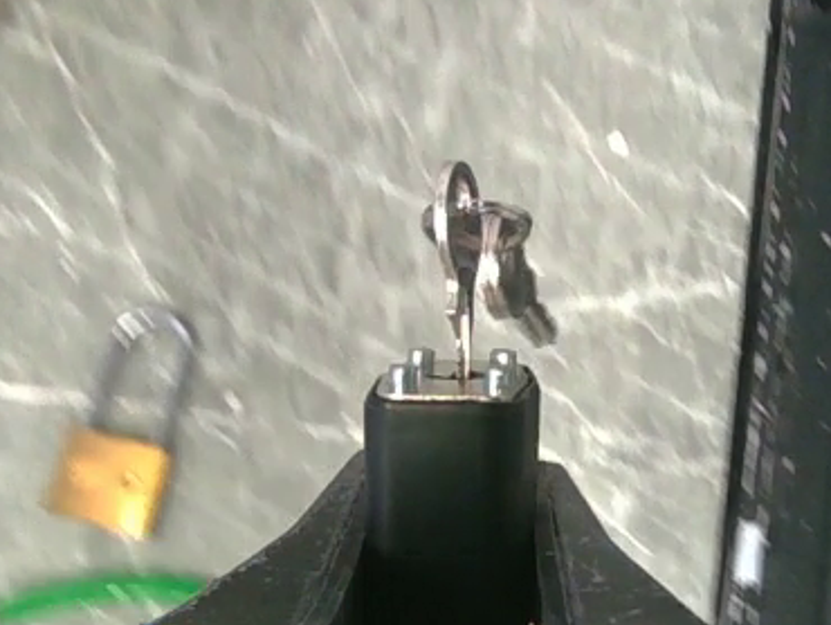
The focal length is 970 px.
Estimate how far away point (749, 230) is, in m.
0.505
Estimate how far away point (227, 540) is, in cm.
49.5
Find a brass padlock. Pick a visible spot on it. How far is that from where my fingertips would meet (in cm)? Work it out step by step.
Where the fingertips would meet: at (470, 477), depth ≈ 14.9 cm
Brass padlock: at (117, 468), depth ≈ 49.2 cm
Forward = object depth - fingertip depth = 49.2 - 14.9 = 34.3 cm
Right of the fingertips ≈ -19.3 cm
Down from the fingertips ≈ 3.6 cm
Straight-line distance = sqrt(forward^2 + right^2 + down^2) = sqrt(34.3^2 + (-19.3)^2 + 3.6^2) = 39.5 cm
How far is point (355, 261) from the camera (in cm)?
51.8
